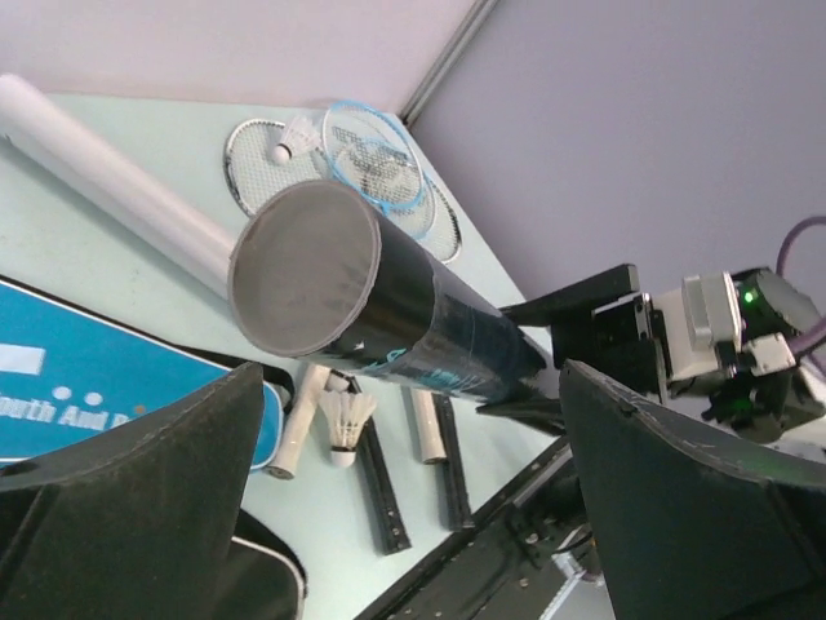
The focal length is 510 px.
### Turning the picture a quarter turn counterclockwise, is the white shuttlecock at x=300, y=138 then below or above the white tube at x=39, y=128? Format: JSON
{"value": "above"}

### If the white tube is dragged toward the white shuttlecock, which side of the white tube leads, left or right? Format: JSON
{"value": "right"}

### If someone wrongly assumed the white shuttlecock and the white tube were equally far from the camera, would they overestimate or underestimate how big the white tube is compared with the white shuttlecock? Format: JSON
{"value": "overestimate"}

